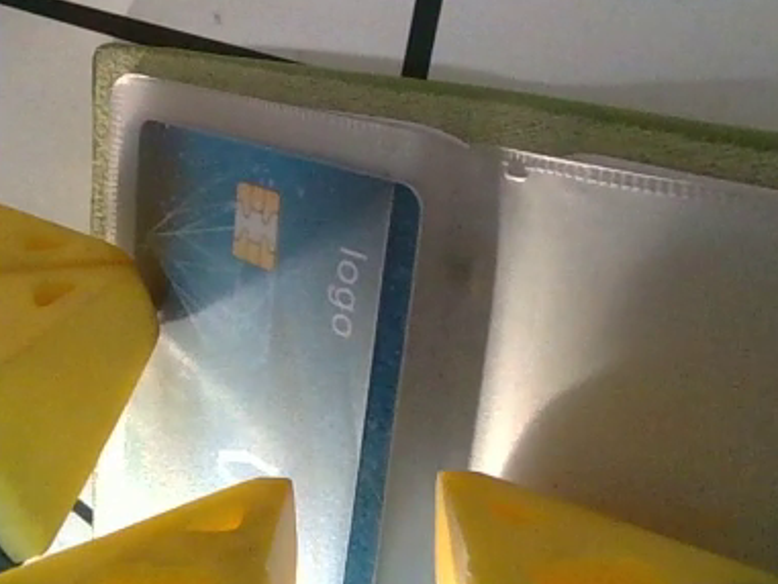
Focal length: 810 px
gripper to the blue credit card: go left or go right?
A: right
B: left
B
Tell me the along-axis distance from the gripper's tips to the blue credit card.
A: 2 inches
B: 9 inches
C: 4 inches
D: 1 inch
D
